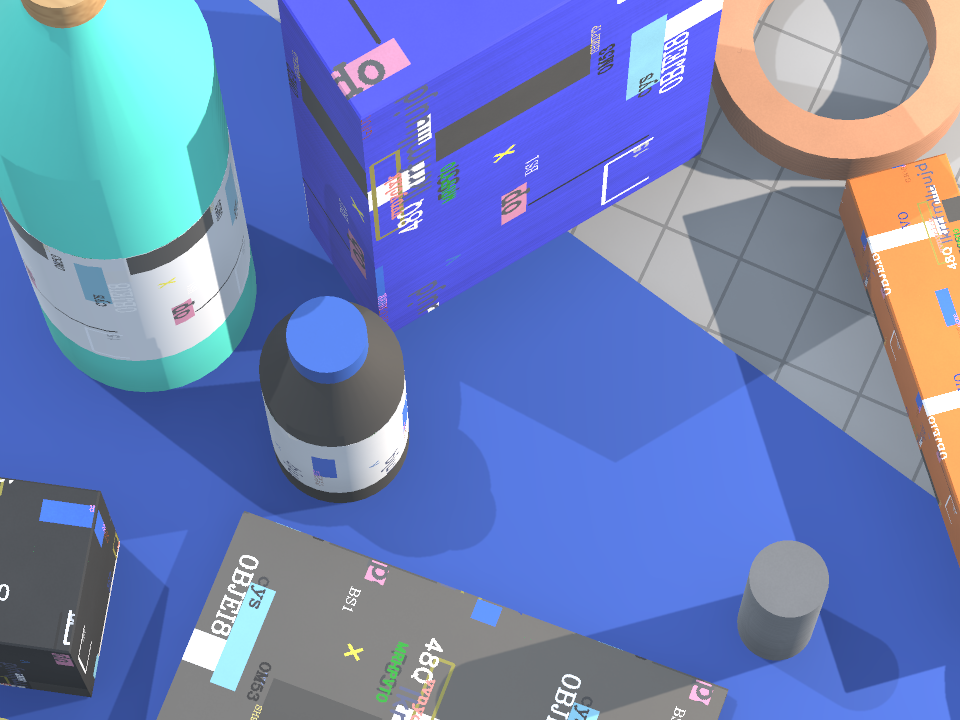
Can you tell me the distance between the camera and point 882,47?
1.450 meters

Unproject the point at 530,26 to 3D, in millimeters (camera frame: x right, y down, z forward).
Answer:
(18, -116, 1201)

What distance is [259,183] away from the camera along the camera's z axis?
143.0 cm

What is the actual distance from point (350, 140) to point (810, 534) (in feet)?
0.913

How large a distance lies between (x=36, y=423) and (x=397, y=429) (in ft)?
0.519

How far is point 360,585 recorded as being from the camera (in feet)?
4.476

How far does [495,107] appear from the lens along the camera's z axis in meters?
1.250

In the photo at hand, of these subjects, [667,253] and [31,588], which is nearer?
[31,588]

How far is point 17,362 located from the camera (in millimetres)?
1405

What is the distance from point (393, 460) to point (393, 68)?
0.224m

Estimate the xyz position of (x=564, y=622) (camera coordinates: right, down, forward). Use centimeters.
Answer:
(3.4, 10.4, 136.9)

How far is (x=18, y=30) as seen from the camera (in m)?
1.147

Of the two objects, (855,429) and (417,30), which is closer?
(417,30)

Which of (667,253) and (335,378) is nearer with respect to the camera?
(335,378)

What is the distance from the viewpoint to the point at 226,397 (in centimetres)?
140.0

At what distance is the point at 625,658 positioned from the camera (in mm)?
1354

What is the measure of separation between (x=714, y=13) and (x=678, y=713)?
0.897 ft

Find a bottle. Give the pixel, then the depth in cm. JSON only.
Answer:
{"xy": [335, 399], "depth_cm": 128.9}
